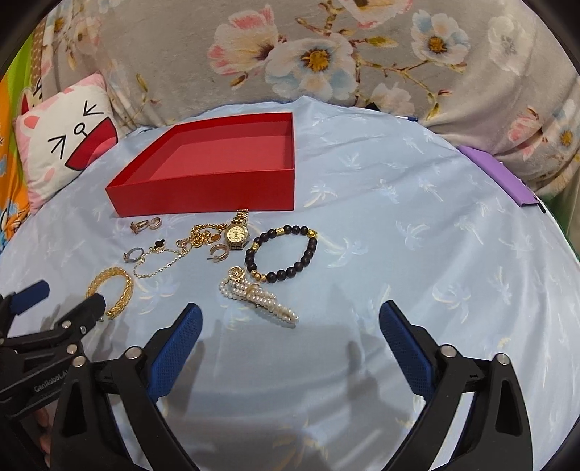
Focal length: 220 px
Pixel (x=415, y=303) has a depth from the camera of 15.8 centimeters.
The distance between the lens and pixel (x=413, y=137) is 39.4 centimeters.
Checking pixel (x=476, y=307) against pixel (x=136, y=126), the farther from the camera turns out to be pixel (x=136, y=126).
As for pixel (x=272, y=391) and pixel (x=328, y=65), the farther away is pixel (x=328, y=65).
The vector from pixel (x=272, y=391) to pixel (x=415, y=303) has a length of 12.7 centimeters.
